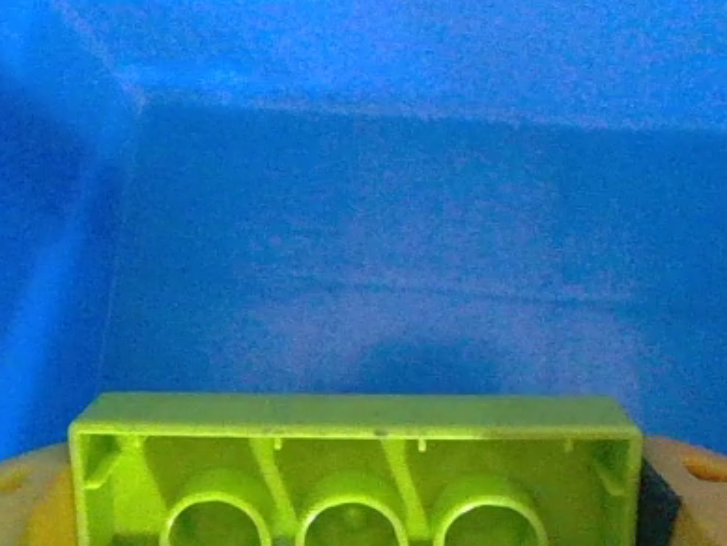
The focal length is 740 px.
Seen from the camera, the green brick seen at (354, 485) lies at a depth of 8 cm.
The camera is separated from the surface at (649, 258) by 14 cm.
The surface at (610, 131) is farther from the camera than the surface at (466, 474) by 5 cm.
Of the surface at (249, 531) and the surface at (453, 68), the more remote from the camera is the surface at (453, 68).
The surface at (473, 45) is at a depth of 12 cm.
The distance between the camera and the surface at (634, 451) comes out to 8 cm.
